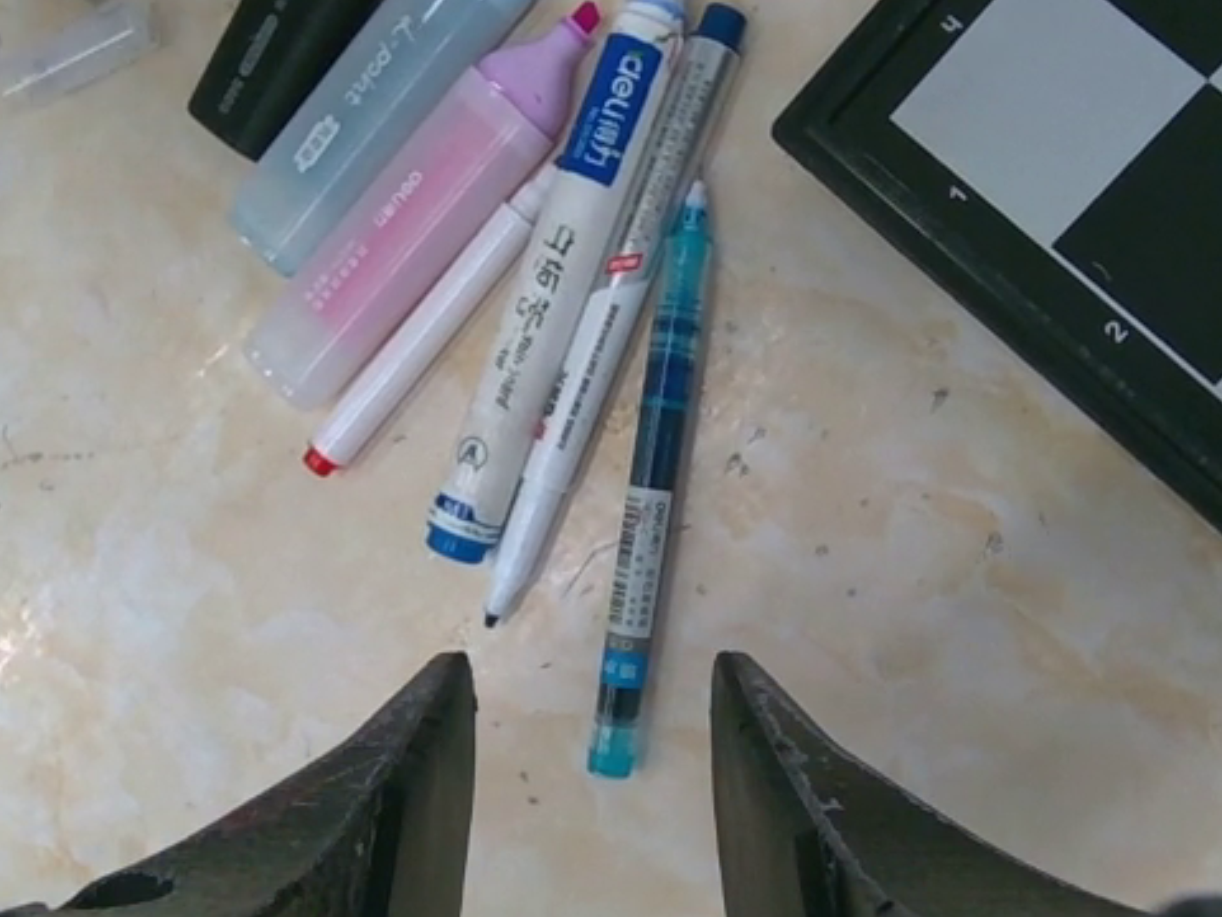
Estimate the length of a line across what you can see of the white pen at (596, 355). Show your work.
Physical span ≈ 13.2 cm
Opposite edges: (493, 625), (730, 6)
Span in pixels = √((730 - 493)² + (625 - 6)²) = 663 px
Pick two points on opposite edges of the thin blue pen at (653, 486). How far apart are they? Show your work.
Physical span ≈ 12.0 cm
Opposite edges: (608, 777), (701, 184)
Span in pixels = √((701 - 608)² + (777 - 184)²) = 600 px
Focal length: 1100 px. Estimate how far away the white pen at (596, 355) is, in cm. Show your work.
Distance from the camera = focal length × physical span / span in pixels = 1100 × 13.2 / 663 = 21.9 cm
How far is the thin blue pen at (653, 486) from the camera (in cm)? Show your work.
Distance from the camera = focal length × physical span / span in pixels = 1100 × 12.0 / 600 = 22.0 cm
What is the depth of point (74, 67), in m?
0.261
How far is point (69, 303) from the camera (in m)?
0.265
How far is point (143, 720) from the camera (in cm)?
26.3
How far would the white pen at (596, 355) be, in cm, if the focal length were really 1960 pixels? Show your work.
Distance from the camera = focal length × physical span / span in pixels = 1960 × 13.2 / 663 = 39.0 cm
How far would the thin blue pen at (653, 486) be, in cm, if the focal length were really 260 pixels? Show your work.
Distance from the camera = focal length × physical span / span in pixels = 260 × 12.0 / 600 = 5.2 cm
